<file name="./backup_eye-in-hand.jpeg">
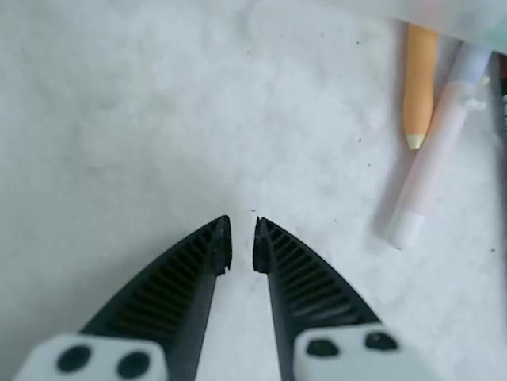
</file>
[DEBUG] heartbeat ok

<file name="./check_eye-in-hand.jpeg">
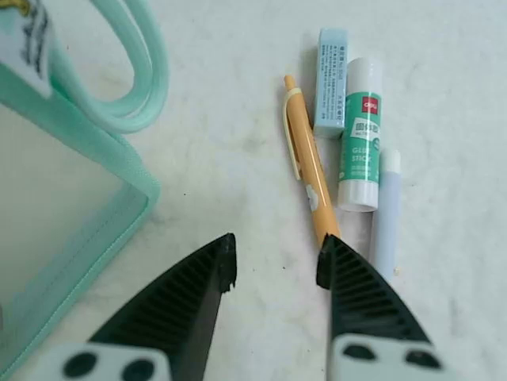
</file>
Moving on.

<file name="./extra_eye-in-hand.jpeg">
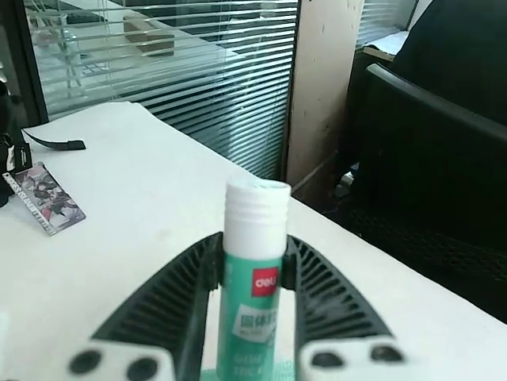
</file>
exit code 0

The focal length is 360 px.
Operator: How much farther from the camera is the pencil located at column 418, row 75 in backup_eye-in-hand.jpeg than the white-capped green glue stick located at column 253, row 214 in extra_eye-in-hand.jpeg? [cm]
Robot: 5.7
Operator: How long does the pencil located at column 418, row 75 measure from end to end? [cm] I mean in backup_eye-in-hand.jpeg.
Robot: 6.2
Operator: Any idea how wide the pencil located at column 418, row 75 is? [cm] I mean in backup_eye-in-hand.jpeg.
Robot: 1.4
